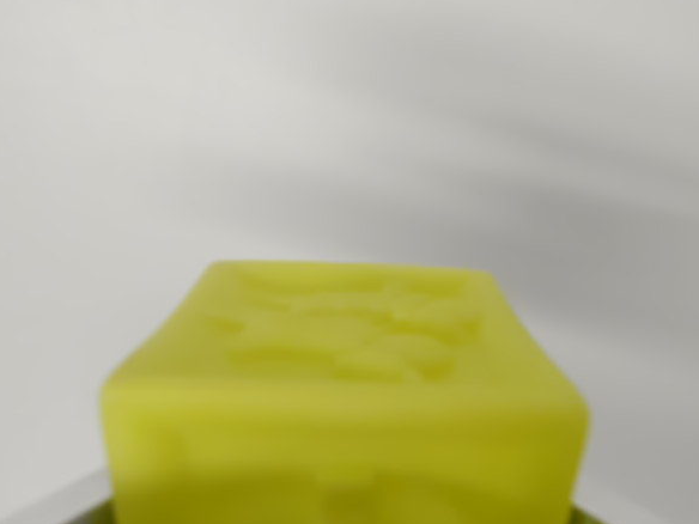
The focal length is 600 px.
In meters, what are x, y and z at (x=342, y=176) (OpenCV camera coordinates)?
(-0.004, -0.049, 0.349)

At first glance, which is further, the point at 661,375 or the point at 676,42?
the point at 661,375

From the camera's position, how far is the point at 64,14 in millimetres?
328

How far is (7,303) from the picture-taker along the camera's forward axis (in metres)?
0.376

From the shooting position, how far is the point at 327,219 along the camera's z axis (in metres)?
0.356

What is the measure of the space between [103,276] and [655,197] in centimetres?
32.6

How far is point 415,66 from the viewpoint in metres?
0.331

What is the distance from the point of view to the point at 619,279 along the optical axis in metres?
0.358

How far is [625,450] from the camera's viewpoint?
38.7 centimetres

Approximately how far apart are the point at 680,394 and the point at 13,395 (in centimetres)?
42.2

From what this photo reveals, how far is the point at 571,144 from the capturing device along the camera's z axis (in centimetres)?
34.0

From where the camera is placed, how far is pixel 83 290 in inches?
14.64

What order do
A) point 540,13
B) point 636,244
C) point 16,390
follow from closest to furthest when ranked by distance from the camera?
point 540,13 < point 636,244 < point 16,390

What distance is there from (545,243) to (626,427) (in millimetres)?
133

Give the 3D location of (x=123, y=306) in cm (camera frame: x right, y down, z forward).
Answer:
(-13.9, 2.8, 37.4)

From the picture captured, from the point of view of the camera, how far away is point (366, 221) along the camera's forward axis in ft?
1.164

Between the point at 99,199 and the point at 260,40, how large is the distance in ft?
0.429

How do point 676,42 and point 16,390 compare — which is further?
point 16,390

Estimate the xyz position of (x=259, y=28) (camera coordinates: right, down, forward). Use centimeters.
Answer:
(-4.8, -12.5, 32.7)

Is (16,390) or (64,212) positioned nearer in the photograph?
(64,212)

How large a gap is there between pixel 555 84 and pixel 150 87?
221 millimetres

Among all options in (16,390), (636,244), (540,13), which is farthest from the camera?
(16,390)

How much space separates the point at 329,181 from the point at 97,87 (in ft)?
0.451
